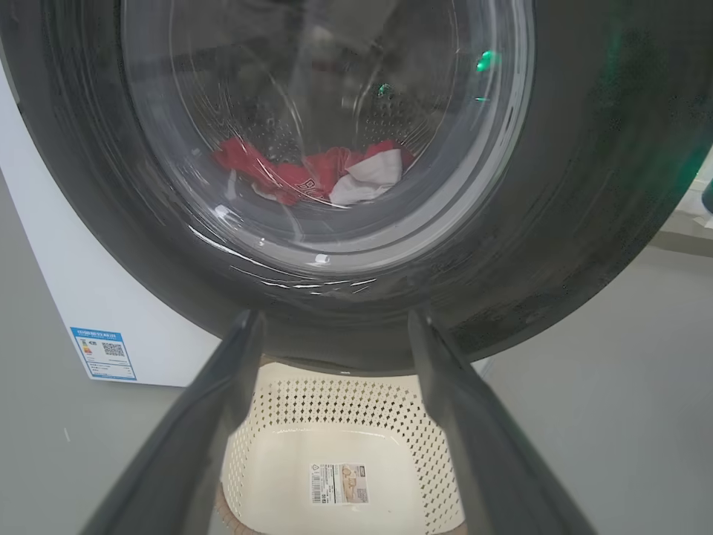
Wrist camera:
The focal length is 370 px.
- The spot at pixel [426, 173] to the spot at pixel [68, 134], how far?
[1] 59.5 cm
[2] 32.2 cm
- [2] 32.2 cm
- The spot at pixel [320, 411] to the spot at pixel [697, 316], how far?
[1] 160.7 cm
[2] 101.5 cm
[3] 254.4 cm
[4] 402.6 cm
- [2] 101.5 cm
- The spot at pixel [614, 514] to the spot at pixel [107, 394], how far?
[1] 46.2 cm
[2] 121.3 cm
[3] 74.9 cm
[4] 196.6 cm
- [3] 74.9 cm
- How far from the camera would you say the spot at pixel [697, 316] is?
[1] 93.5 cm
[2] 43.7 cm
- [1] 93.5 cm
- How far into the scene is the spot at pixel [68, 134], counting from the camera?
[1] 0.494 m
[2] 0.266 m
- [2] 0.266 m
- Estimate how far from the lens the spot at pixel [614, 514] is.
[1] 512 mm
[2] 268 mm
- [1] 512 mm
